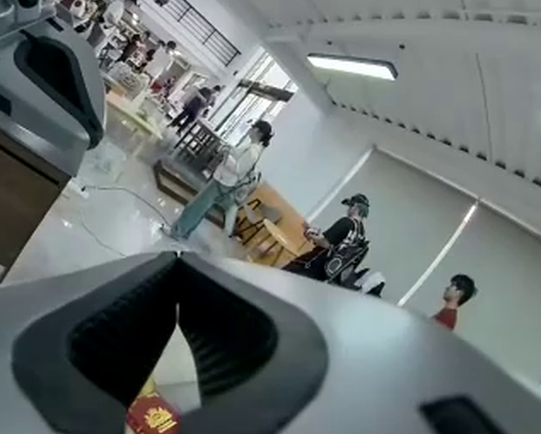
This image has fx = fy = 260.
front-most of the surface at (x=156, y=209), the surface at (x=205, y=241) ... The surface at (x=156, y=209)
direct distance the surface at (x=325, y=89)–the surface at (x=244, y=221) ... 259 centimetres
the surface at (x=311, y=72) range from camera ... 383 centimetres
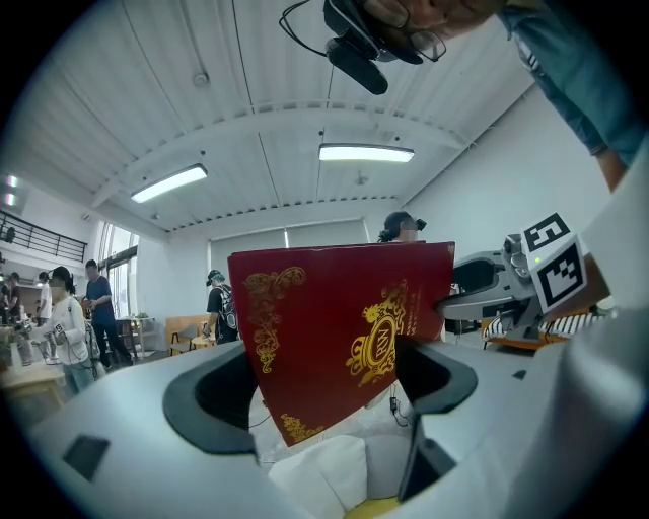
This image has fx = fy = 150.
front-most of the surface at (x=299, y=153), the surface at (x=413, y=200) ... The surface at (x=299, y=153)
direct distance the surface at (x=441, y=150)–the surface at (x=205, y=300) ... 494 centimetres
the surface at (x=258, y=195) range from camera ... 237 centimetres
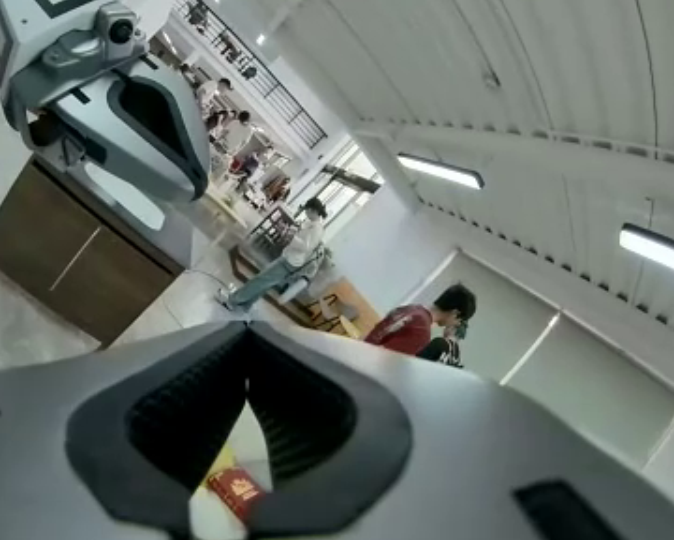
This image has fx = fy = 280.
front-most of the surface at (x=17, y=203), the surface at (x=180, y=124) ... The surface at (x=180, y=124)
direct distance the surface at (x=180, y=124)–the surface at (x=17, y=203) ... 121 centimetres
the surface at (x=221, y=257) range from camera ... 373 centimetres
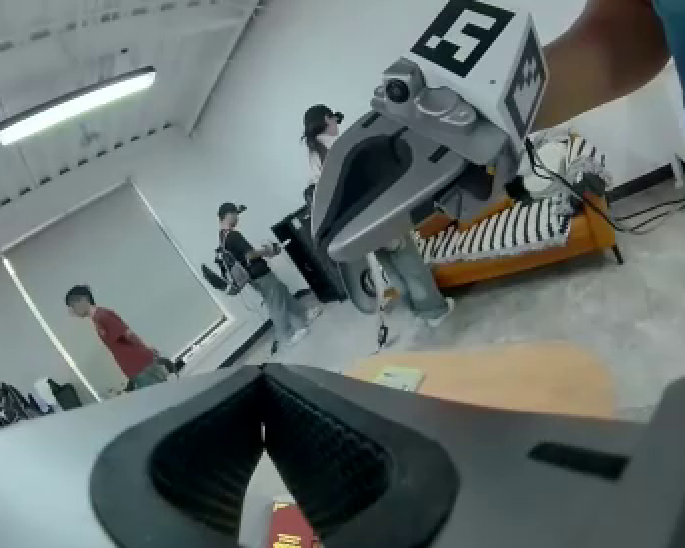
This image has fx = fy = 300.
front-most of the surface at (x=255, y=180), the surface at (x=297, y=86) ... The surface at (x=297, y=86)
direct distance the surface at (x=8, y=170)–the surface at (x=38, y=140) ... 42 centimetres
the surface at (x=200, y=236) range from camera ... 333 centimetres
